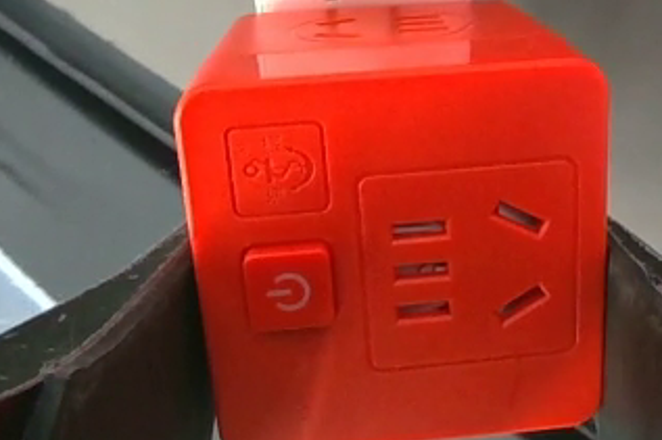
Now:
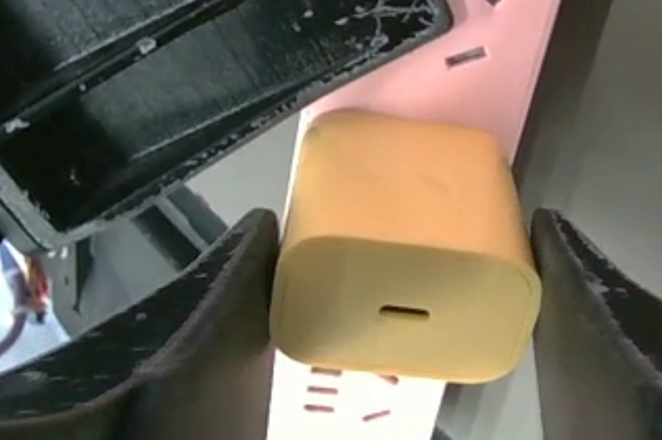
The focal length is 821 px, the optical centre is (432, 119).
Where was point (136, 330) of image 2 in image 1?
on the gripper
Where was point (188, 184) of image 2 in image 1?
[50, 0]
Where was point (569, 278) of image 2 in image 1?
on the gripper
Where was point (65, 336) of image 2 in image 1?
out of view
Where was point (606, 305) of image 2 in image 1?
on the gripper
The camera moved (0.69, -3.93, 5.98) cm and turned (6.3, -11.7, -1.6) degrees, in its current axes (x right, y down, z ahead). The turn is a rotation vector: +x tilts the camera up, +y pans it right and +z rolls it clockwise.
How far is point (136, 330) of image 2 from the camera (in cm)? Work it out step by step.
In image 1: it moves with the camera, so can't triangulate
Depth ≈ 9.0 cm
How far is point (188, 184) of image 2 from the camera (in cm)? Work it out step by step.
In image 1: (50, 0)
Lens distortion: small
With the camera's turn undone = (50, 0) rotated by (-6.3, 11.7, 1.6) degrees = (243, 89)
Parallax in y = 89 − 184 = -95 px
Pixels from centre = 89 − 119 = -30 px
Depth = (focal length × move down − pixels from centre × move ahead) / parallax = (821 × (-3.93) − (-30) × 5.98) / (-95) = (-3226.53 − (-179.4)) / (-95) = -3047.13 / (-95) = 32.1 cm
